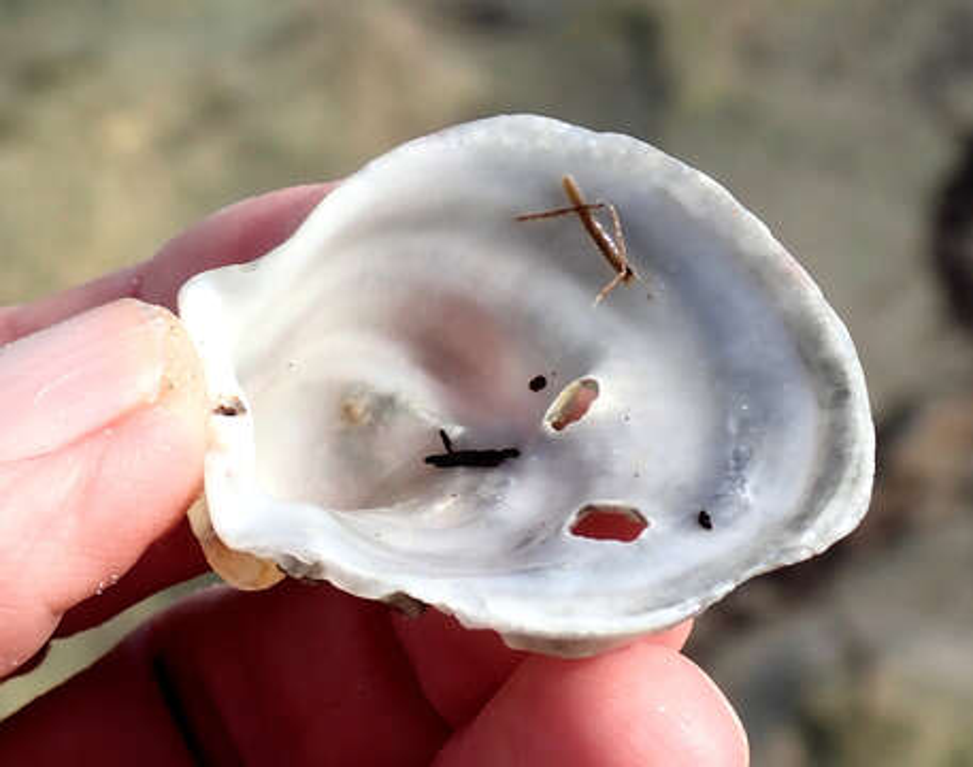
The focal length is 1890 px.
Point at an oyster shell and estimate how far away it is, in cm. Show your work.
Position in the image: (473, 365)
Edges: (205, 365), (869, 416)
Size in pixels = √((869 - 205)² + (416 - 365)²) = 666 px
True size ≈ 5.5 cm
Depth = focal length × true size / size in pixels = 1890 × 5.5 / 666 = 15.6 cm
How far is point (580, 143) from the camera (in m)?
0.16
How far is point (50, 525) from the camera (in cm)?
14.1
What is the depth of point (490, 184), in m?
0.16
